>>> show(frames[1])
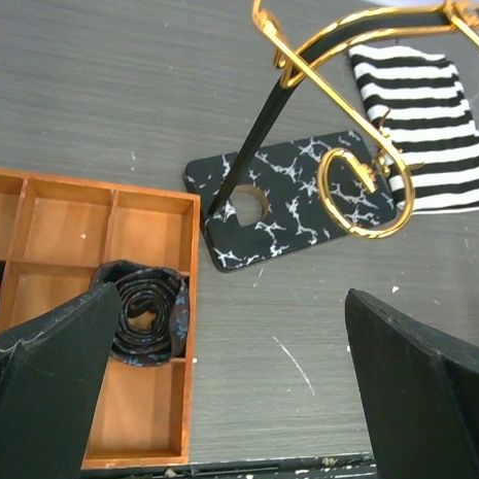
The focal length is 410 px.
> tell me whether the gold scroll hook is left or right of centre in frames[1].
right
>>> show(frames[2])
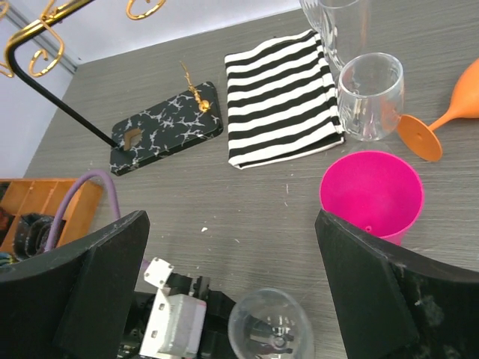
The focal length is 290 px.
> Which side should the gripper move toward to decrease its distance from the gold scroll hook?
left
